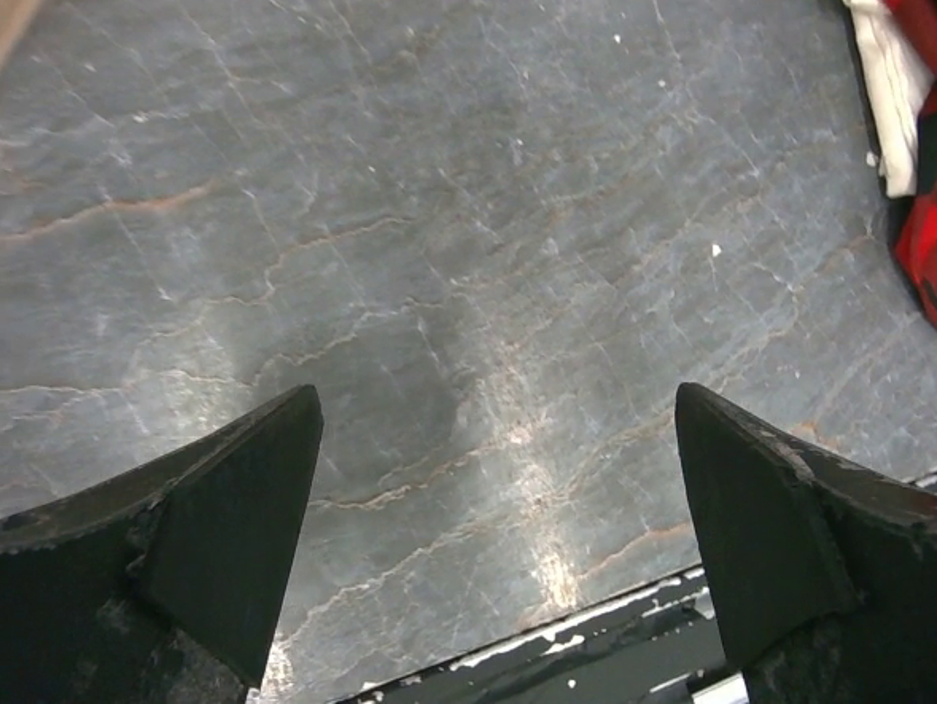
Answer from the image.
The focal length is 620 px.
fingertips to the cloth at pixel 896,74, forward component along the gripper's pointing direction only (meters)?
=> Looks like 0.179 meters.
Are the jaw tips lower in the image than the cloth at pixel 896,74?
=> Yes.
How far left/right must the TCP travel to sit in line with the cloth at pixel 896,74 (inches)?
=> Estimate: 7.1 inches to the right.
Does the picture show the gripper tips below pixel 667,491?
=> No.
